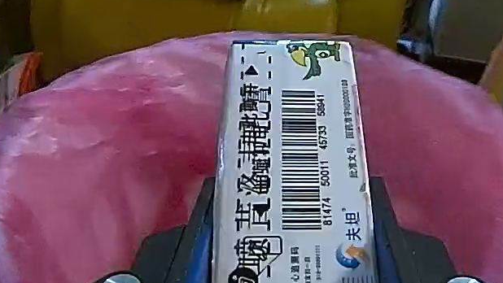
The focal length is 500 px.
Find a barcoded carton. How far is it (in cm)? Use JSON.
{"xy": [292, 176], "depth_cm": 10.8}
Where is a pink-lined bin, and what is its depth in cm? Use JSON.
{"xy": [97, 152], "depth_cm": 24.8}
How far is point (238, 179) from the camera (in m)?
0.107
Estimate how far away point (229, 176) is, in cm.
10.7
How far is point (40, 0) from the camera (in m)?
1.051
